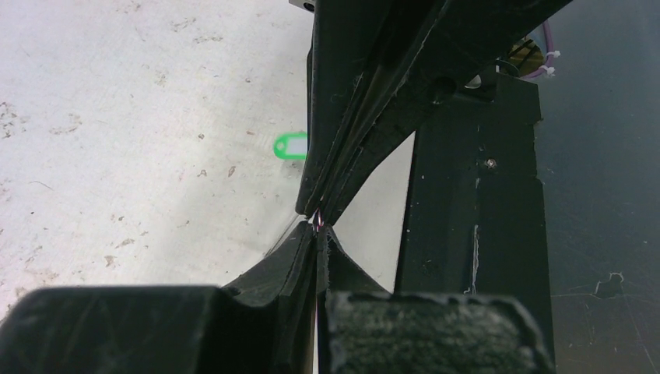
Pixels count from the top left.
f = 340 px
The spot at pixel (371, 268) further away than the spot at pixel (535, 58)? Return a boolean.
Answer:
false
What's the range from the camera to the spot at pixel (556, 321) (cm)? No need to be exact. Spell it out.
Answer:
twenty-eight centimetres
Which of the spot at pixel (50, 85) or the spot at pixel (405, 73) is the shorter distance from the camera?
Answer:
the spot at pixel (405, 73)
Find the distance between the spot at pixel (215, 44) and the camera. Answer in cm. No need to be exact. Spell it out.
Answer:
thirty-five centimetres
